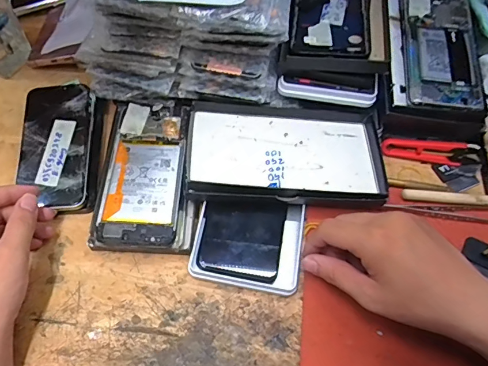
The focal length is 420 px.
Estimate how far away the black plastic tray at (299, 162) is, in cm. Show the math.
Edges: (187, 148), (383, 162)
Real span parallel to the image plane ≈ 20.3 cm
Span in the image = √((383 − 187)² + (162 − 148)²) = 196 px
Distance from the camera = focal length × real span / span in the image = 420 × 20.3 / 196 = 43.5 cm
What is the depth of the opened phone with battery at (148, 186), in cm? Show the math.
Edges: (143, 105), (143, 252)
Real span parallel to the image plane ≈ 14.7 cm
Span in the image = 252 − 105 = 147 px
Distance from the camera = focal length × real span / span in the image = 420 × 14.7 / 147 = 42.0 cm
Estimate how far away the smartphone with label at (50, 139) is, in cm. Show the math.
Edges: (68, 83), (57, 211)
Real span parallel to the image plane ≈ 13.2 cm
Span in the image = √((68 − 57)² + (211 − 83)²) = 128 px
Distance from the camera = focal length × real span / span in the image = 420 × 13.2 / 128 = 43.3 cm
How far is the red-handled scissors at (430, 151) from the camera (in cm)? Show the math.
Edges: (381, 150), (478, 156)
Real span parallel to the image plane ≈ 10.6 cm
Span in the image = √((478 − 381)² + (156 − 150)²) = 97 px
Distance from the camera = focal length × real span / span in the image = 420 × 10.6 / 97 = 45.9 cm
